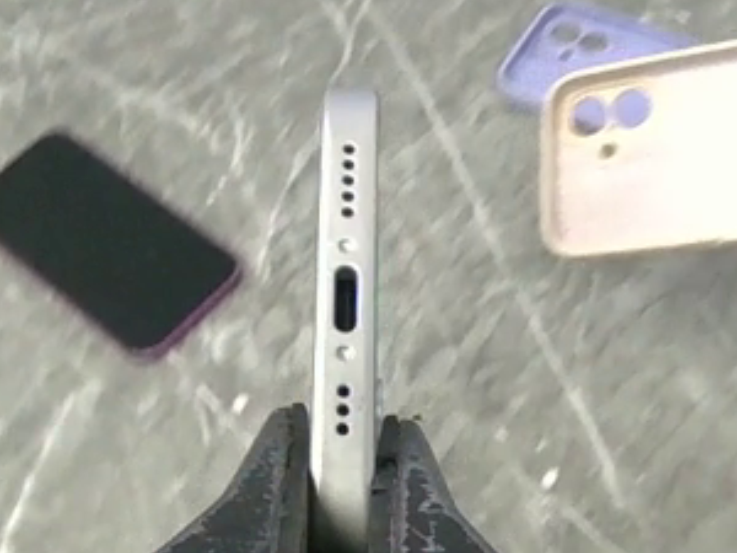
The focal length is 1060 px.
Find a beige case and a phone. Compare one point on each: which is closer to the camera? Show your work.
Beige case: at (671, 183), depth ≈ 40.0 cm
Phone: at (79, 222), depth ≈ 53.2 cm
Compare the depths: 40.0 < 53.2
Closer: beige case
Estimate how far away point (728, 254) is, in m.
0.506
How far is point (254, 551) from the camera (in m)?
0.094
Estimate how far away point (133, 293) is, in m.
0.508
